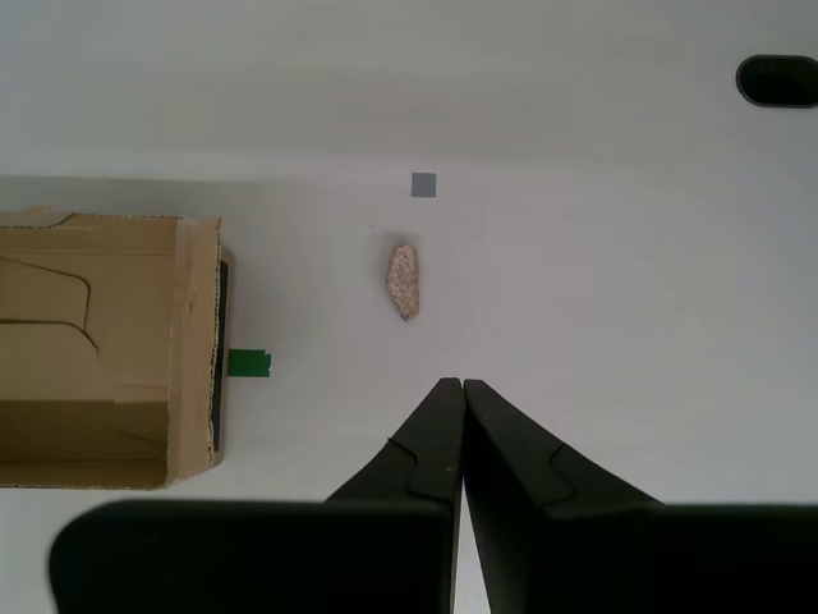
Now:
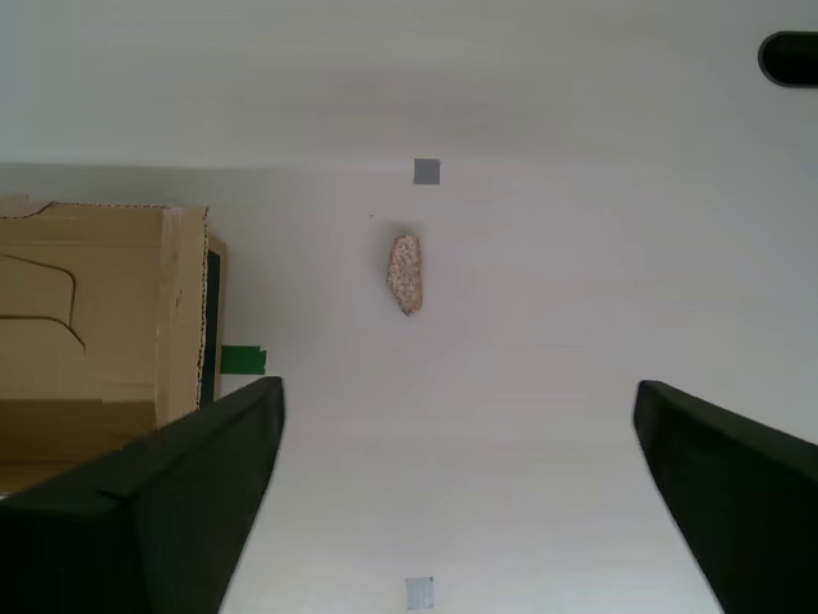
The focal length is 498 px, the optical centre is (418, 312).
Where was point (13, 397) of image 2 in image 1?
[30, 397]
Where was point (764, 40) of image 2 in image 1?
[742, 62]
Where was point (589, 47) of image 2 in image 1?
[577, 69]
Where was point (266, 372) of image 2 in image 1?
[270, 375]
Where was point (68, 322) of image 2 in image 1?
[82, 327]
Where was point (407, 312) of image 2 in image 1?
[404, 318]
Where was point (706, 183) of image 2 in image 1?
[688, 196]
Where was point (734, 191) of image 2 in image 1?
[715, 204]
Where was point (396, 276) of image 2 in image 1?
[395, 284]
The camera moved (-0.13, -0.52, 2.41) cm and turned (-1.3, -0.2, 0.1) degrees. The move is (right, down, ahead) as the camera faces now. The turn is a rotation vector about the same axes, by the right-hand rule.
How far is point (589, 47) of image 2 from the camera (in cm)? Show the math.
Same point in image 1: (577, 69)
Lens distortion: small
With the camera's turn undone = (577, 69) rotated by (1.3, 0.2, -0.1) degrees = (580, 54)
Disparity in x = 580 − 589 = -9 px, too small to triangulate
Depth by eye ≈ 49.8 cm
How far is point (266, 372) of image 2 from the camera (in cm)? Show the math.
Same point in image 1: (270, 375)
Lens distortion: small
With the camera's turn undone = (270, 375) rotated by (1.3, 0.2, -0.1) degrees = (272, 364)
Disparity in y = 364 − 372 = -8 px, too small to triangulate
Depth by eye ≈ 45.2 cm
